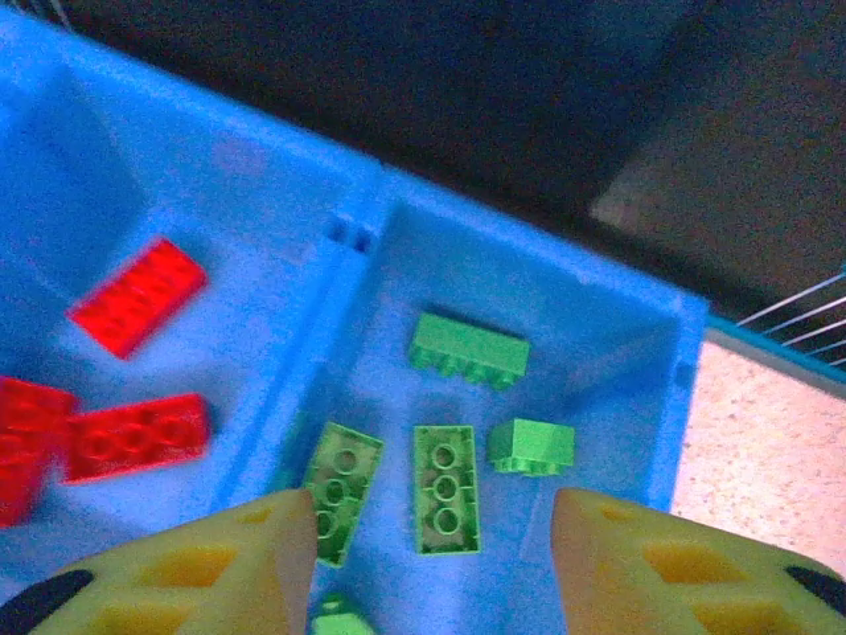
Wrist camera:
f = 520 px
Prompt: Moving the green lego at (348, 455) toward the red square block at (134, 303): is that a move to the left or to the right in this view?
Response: left

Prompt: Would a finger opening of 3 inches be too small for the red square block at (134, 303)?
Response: no

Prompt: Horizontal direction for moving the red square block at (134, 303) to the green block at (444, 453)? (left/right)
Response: right

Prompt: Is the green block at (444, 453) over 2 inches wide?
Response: no

